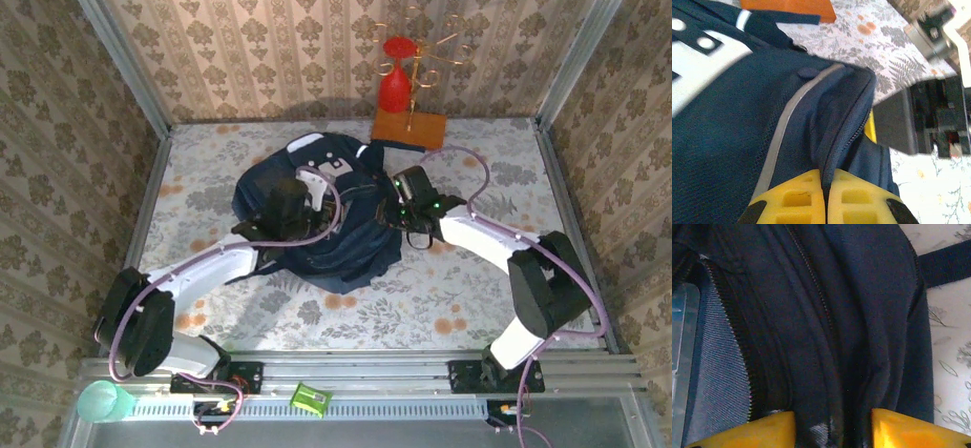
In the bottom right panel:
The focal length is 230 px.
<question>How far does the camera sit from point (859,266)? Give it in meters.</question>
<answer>Approximately 0.108 m.</answer>
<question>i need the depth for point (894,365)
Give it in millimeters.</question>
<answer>Point (894,365) sits about 120 mm away.</answer>
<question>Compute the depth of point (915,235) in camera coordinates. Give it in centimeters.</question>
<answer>15.9 cm.</answer>
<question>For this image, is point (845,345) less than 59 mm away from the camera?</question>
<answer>no</answer>
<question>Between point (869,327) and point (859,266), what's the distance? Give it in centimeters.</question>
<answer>Straight line: 3.0 cm.</answer>
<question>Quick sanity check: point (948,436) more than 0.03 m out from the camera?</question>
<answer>yes</answer>
